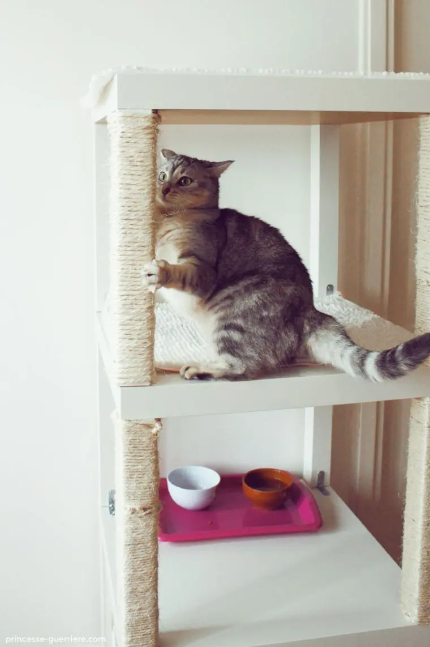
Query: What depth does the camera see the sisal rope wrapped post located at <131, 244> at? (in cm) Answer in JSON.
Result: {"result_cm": 154.5}
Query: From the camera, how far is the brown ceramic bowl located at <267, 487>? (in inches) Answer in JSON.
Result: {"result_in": 85.5}
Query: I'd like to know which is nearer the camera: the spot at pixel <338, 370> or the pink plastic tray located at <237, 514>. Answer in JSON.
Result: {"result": "spot at pixel <338, 370>"}
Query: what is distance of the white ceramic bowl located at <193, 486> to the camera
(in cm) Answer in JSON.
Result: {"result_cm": 214.9}
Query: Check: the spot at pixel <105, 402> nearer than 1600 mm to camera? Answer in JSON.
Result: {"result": false}
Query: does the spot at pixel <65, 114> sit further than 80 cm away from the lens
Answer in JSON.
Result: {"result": true}
